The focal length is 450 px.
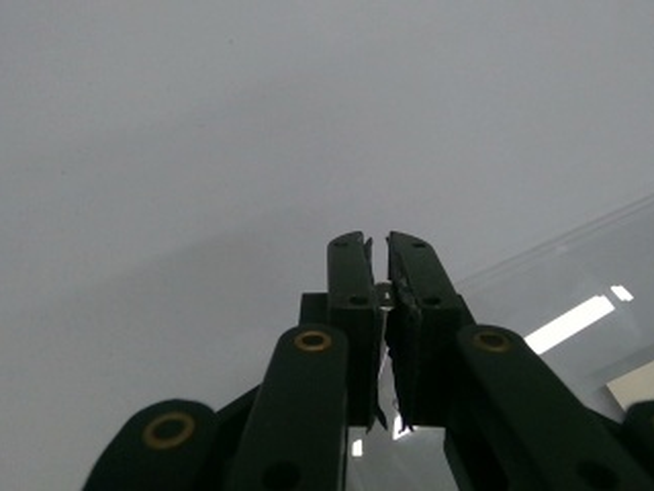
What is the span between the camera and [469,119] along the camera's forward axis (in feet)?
0.61

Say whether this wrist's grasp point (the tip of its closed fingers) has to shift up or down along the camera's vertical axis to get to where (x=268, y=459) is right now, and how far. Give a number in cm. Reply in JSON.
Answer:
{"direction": "down", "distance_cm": 1.7}

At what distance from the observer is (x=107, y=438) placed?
13.2cm

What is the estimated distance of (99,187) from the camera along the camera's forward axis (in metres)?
0.17

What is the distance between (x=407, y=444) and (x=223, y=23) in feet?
0.63

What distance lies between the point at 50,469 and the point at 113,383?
0.090 ft

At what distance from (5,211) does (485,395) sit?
0.18 meters

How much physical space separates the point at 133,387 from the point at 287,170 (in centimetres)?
9.3

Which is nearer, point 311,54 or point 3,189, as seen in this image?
point 3,189

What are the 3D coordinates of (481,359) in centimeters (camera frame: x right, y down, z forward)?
(2.4, 1.8, 6.8)

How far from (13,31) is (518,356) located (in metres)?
0.25

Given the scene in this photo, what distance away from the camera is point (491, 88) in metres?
0.19

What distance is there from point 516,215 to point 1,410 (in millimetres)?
184

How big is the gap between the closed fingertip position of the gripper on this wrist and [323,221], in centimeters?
5.5

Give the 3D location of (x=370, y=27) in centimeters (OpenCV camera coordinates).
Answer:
(2.1, -10.2, 20.8)

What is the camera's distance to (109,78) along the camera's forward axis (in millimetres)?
192

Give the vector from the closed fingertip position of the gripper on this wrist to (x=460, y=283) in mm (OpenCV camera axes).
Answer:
(36, 6, 42)

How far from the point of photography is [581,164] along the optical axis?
17.8 cm

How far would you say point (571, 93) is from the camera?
0.19 meters

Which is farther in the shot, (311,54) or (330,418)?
(311,54)

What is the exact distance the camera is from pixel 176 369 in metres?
0.14

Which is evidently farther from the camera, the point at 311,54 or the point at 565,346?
the point at 311,54

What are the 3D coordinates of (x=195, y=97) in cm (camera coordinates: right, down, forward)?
(-5.6, -6.3, 18.8)

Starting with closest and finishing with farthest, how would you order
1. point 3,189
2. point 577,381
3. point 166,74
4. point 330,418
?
point 330,418 < point 577,381 < point 3,189 < point 166,74

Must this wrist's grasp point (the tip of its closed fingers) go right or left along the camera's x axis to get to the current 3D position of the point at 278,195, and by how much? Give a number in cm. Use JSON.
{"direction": "left", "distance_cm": 2.9}

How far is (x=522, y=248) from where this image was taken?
161 millimetres

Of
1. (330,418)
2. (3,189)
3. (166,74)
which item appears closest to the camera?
(330,418)
